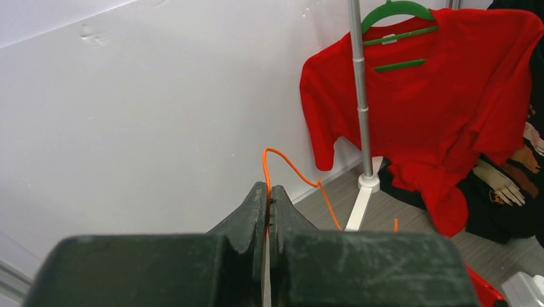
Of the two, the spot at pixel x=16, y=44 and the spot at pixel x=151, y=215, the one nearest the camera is the spot at pixel x=16, y=44.
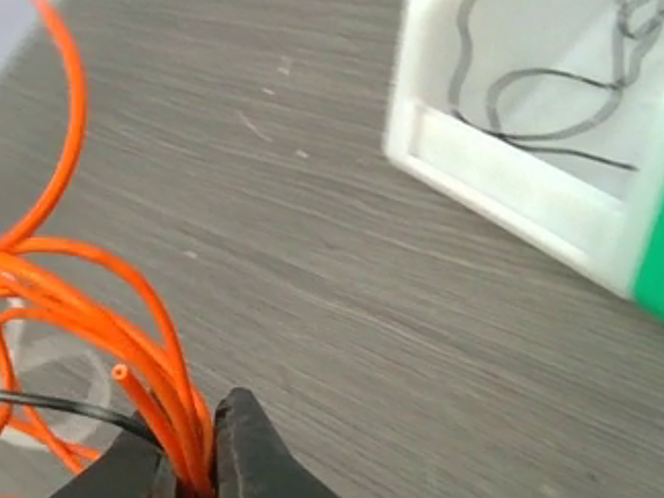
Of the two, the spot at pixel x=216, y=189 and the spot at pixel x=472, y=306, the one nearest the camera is the spot at pixel x=472, y=306.
